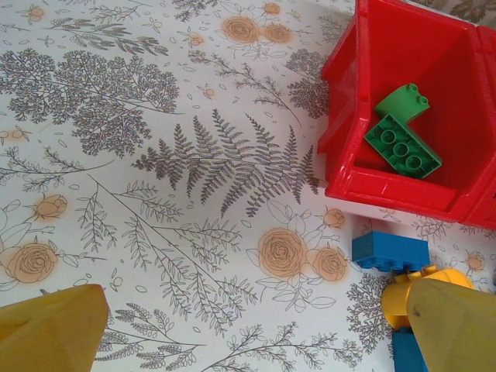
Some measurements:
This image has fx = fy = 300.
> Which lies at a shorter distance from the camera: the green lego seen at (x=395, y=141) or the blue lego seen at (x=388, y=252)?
the blue lego
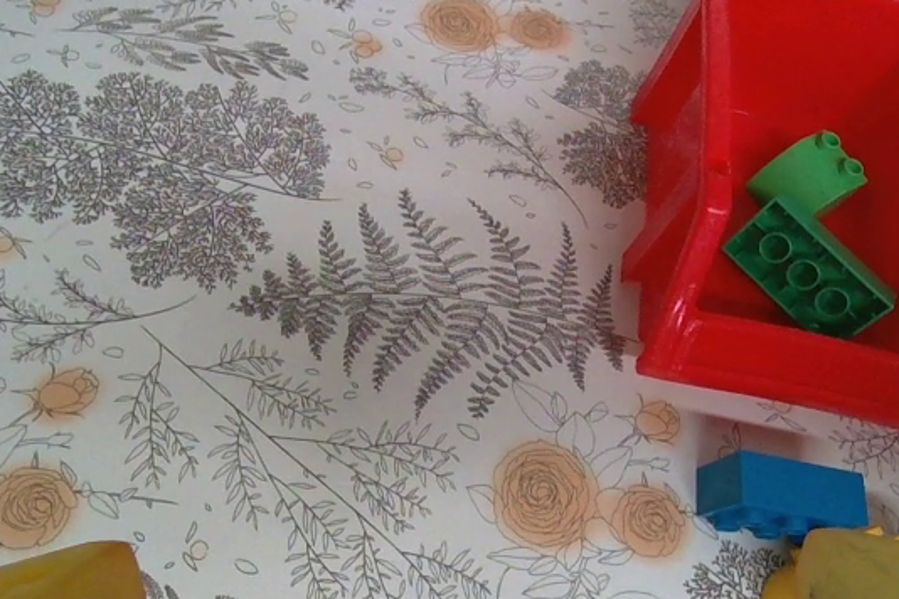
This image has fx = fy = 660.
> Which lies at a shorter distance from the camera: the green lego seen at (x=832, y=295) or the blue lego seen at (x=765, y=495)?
the blue lego
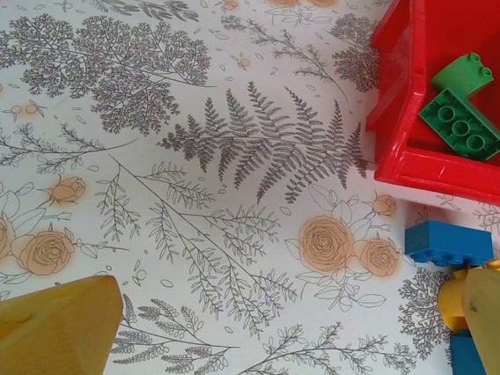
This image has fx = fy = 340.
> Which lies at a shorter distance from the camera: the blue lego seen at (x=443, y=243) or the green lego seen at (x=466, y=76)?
the blue lego
